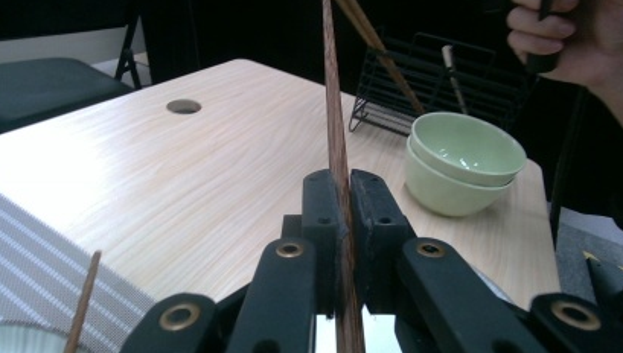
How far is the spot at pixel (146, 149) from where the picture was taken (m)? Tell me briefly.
Estimated at 0.394 m.
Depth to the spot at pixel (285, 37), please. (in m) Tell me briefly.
Looks like 1.304 m.
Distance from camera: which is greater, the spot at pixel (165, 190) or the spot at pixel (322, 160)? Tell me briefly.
the spot at pixel (322, 160)
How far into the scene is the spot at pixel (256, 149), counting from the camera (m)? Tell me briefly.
I'd estimate 0.431 m.
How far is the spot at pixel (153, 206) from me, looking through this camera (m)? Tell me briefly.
It's roughly 0.324 m from the lens.
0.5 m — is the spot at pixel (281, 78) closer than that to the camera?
no
